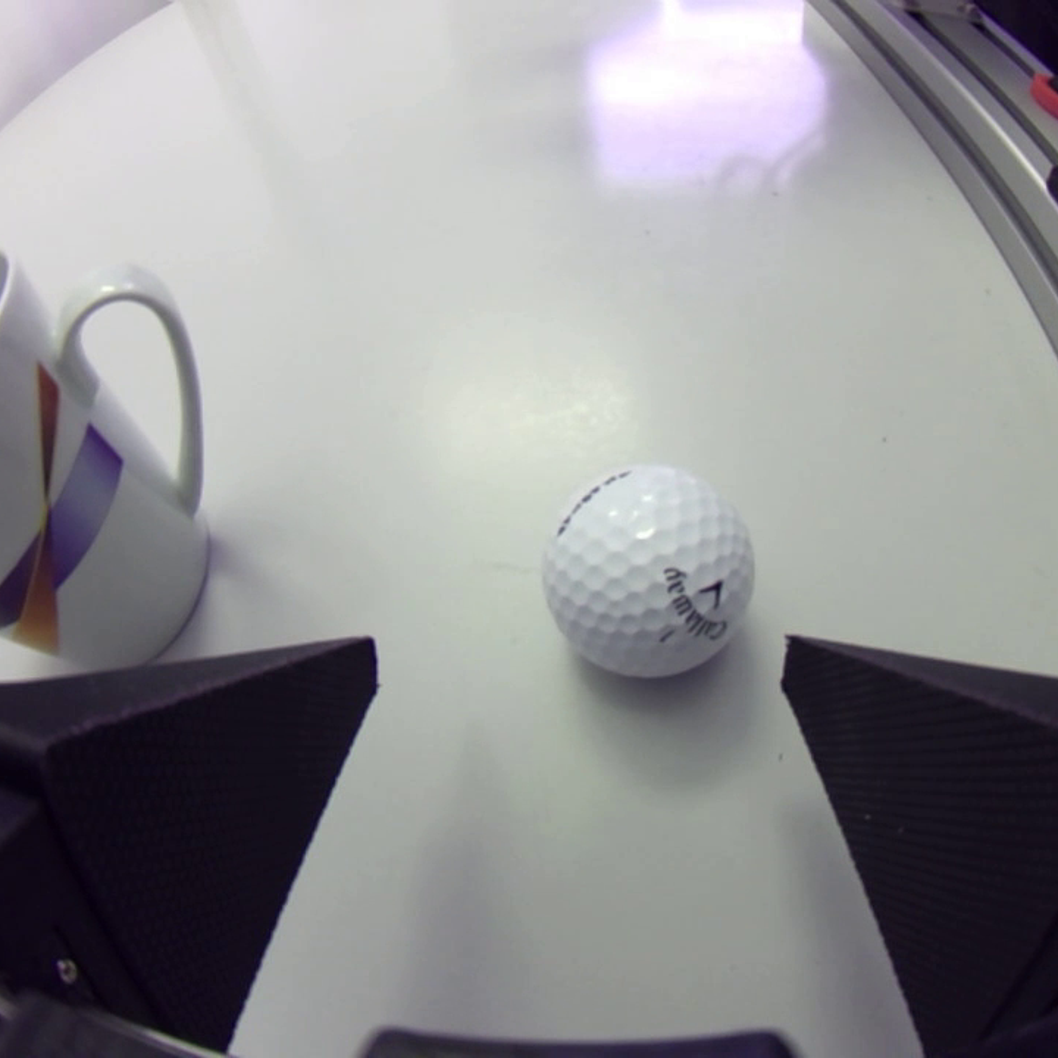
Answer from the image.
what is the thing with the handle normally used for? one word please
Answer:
drinking
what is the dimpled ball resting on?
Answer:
it's resting on a white tabletop.
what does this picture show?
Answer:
a white callaway golf ball sits on a shiny white table between two black gripper fingers, with a white mug with an orange and purple design off to the left.
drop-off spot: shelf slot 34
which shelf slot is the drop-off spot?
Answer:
the drop-off spot is shelf slot 34.
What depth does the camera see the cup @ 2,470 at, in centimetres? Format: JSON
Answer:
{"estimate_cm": 9.3}
